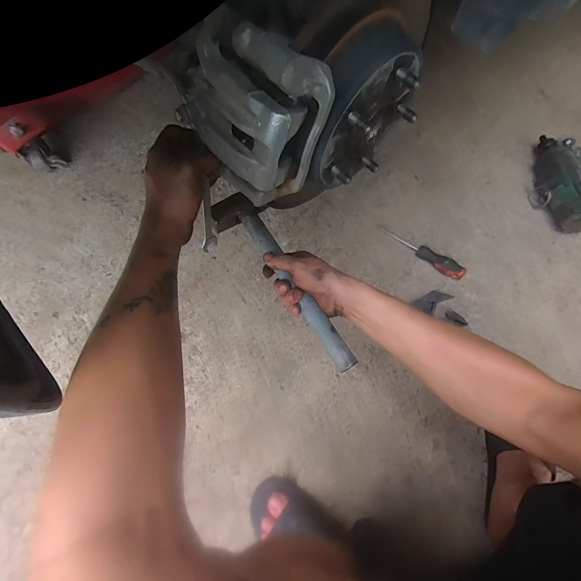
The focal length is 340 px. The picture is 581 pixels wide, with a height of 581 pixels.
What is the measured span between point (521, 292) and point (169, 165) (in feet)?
2.305

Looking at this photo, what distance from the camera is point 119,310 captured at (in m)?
0.254

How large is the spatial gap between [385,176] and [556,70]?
55.8 cm

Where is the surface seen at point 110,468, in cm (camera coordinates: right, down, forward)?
(-9.5, 9.4, 18.1)

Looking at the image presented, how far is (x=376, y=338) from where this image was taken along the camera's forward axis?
0.425 metres

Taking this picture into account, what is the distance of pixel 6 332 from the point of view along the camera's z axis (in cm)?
27.0

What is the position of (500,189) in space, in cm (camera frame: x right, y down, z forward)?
(47.6, -22.9, 77.8)

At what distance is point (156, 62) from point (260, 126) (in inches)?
4.86

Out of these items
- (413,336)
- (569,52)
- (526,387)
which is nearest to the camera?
(526,387)

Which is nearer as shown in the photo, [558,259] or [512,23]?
[512,23]

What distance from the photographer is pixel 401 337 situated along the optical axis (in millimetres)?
409

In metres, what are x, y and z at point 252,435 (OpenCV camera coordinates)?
(-0.065, 0.247, 0.585)

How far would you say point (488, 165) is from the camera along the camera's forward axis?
79.5 cm

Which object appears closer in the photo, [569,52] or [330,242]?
[330,242]

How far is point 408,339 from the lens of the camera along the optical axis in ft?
1.330

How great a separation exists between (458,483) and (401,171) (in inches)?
25.10

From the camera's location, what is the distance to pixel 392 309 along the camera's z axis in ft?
1.357

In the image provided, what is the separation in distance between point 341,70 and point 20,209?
0.758 metres

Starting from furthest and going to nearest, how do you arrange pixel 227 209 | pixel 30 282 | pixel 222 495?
pixel 30 282, pixel 222 495, pixel 227 209

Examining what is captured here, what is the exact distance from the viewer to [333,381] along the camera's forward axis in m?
0.622

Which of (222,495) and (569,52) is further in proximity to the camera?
(569,52)

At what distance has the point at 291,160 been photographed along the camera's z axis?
35.1 cm

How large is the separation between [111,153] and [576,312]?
3.433 feet
